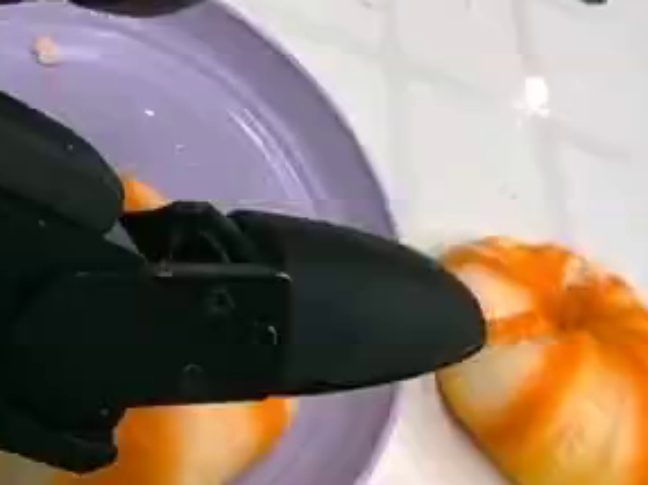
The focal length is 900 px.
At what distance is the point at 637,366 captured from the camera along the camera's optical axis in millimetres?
320

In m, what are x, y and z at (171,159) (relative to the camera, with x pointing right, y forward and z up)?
(-0.052, 0.300, 0.028)

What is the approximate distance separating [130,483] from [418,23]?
0.269m

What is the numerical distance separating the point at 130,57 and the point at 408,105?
133mm

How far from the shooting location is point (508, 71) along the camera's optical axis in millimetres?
438

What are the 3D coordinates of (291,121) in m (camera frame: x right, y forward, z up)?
(-0.012, 0.321, 0.044)

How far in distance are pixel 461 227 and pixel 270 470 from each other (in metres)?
0.143

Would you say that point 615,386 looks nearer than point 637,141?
Yes

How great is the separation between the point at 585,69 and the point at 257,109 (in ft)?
0.763

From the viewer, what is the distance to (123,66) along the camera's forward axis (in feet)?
0.988

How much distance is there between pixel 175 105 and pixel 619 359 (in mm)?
176

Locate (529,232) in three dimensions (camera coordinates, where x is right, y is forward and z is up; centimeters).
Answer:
(8.8, 39.3, 0.5)

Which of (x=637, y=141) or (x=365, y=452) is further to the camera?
(x=637, y=141)

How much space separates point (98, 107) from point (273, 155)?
6.5 cm

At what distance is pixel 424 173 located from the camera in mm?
372

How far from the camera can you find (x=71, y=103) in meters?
0.285

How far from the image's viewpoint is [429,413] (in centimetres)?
32.0

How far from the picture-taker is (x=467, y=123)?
0.403 meters

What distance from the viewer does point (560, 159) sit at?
42.9cm

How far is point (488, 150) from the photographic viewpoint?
40.2cm
